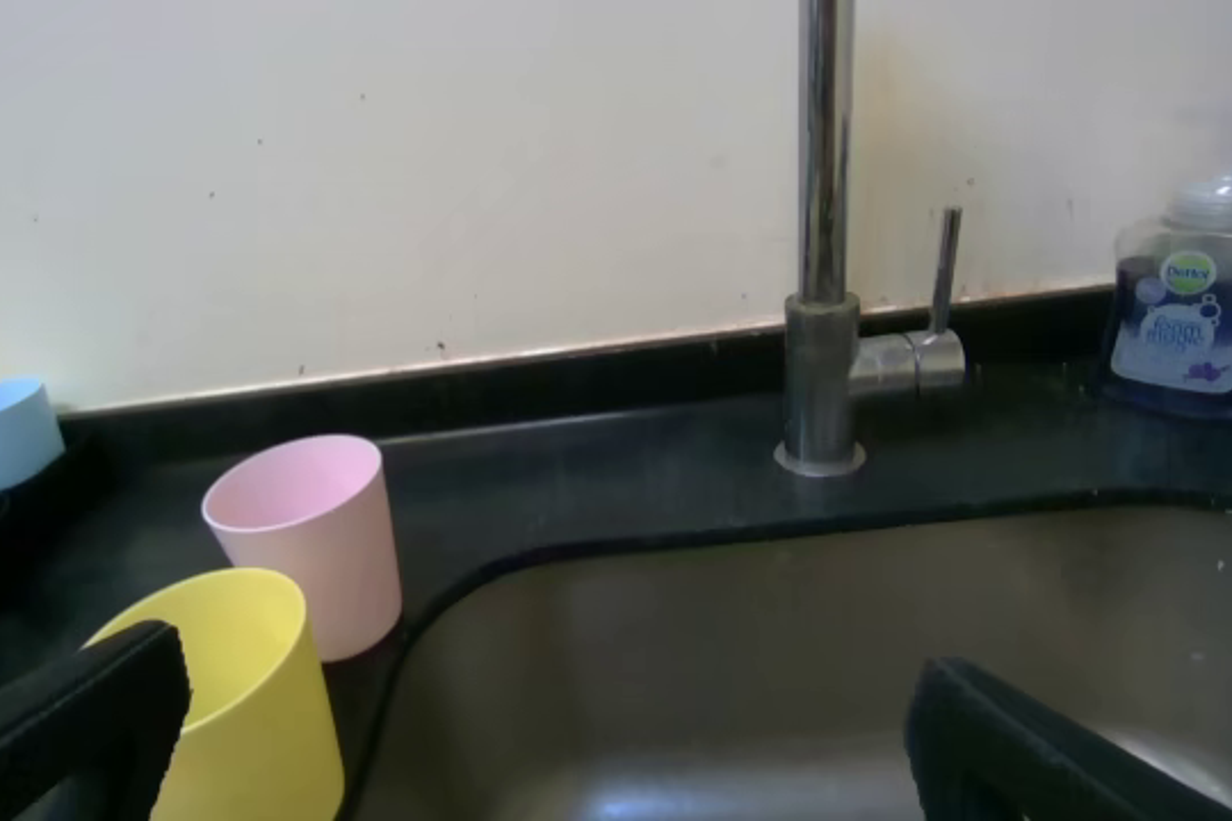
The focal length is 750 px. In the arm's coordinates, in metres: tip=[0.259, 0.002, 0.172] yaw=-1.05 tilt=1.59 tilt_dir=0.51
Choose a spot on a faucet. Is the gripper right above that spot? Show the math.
Faucet: pixel (822, 274)
Where the gripper would land: below the picture
Offset right in the picture ≈ 0.125 m
Offset up in the picture ≈ 0.292 m
Picture right, in the arm's axes = (cos(yaw), sin(yaw)) = (cos(-1.05), sin(-1.05)) = (0.498, -0.867)
Picture up, in the arm's axes = (-sin(yaw), cos(yaw)) = (0.867, 0.498)
Move = offset right * picture right + offset up * picture up = 0.125 * (0.498, -0.867) + 0.292 * (0.867, 0.498) = (0.315, 0.037) m
Target = tip + move = (0.259, 0.002) + (0.315, 0.037) = (0.574, 0.039) m
Distance to move = sqrt(0.315^2 + 0.037^2) = 0.317 m
Lined up (within 0.02 m)? 0.317 >= 0.02, so no
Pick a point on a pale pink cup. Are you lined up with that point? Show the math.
Pale pink cup: pixel (304, 537)
Where the gripper would land: below the picture
Offset right in the picture ≈ -0.120 m
Offset up in the picture ≈ 0.177 m
Picture right, in the arm's axes = (cos(yaw), sin(yaw)) = (cos(-1.05), sin(-1.05)) = (0.498, -0.867)
Picture up, in the arm's axes = (-sin(yaw), cos(yaw)) = (0.867, 0.498)
Move = offset right * picture right + offset up * picture up = -0.120 * (0.498, -0.867) + 0.177 * (0.867, 0.498) = (0.094, 0.192) m
Target = tip + move = (0.259, 0.002) + (0.094, 0.192) = (0.353, 0.194) m
Distance to move = sqrt(0.094^2 + 0.192^2) = 0.214 m
Lined up (within 0.02 m)? 0.214 >= 0.02, so no
